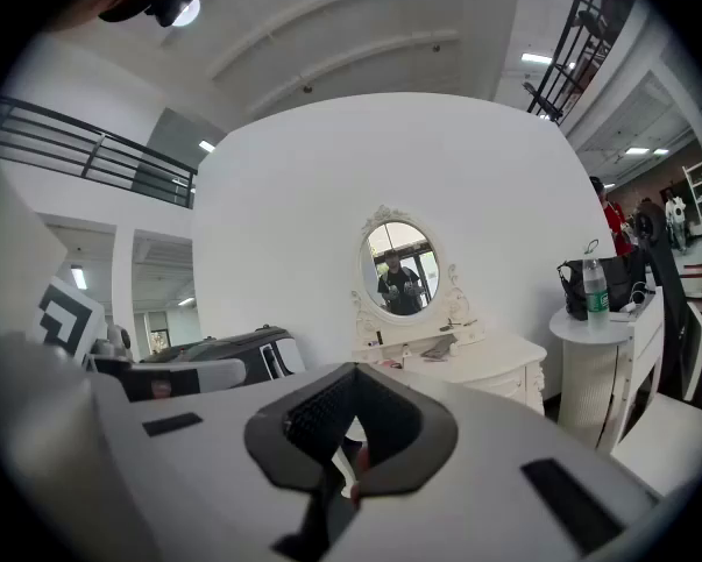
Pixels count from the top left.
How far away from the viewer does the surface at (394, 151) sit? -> 1.000 metres
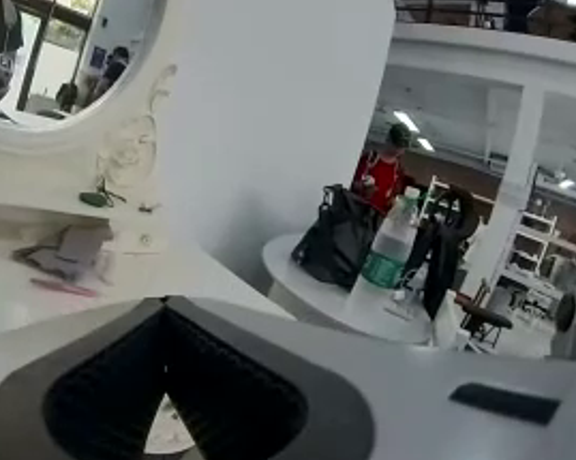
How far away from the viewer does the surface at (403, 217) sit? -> 0.802 metres
